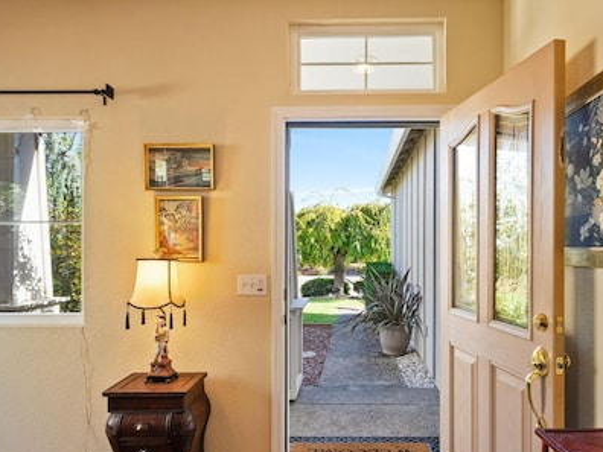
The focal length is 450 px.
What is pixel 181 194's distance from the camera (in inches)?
104

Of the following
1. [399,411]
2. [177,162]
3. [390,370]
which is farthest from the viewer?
[390,370]

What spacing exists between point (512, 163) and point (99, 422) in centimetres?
259

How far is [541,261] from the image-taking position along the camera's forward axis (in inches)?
60.6

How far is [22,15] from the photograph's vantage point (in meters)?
2.84

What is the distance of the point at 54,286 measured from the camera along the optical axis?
281 cm

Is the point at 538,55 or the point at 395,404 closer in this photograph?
the point at 538,55

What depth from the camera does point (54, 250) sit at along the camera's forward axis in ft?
9.27

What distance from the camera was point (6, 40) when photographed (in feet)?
9.32

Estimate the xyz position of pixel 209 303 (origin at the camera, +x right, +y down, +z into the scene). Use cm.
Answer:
(-51, 45, 260)

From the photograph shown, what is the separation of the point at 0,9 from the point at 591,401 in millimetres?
3573

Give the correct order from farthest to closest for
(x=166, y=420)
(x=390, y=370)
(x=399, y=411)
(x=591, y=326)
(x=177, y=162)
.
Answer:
(x=390, y=370), (x=399, y=411), (x=177, y=162), (x=166, y=420), (x=591, y=326)

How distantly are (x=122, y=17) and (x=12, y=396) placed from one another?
225 cm

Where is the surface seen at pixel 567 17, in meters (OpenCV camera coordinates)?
(1.08, -0.84, 1.78)

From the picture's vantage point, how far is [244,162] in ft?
8.63

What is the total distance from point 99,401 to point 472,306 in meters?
2.14

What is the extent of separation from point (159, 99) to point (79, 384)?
1688 millimetres

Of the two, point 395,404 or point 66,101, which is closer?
point 66,101

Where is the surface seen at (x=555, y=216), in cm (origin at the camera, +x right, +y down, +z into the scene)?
(89, -3, 149)

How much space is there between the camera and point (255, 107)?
8.70ft

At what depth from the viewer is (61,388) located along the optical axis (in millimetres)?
2659

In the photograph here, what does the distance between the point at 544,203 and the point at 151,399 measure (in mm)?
2003
